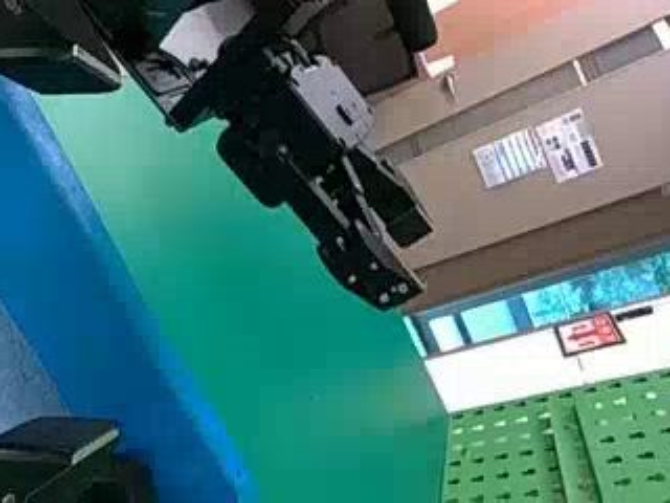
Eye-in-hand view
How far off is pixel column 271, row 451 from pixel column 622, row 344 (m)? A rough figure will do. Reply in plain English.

The distance is about 1.1 m.

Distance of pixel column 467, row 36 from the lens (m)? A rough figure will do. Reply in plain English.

Roughly 2.3 m from the viewpoint.

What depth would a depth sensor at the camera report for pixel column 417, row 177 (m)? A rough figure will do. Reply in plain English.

That's 2.5 m.

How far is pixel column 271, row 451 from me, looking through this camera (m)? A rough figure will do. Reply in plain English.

Looks like 0.5 m.

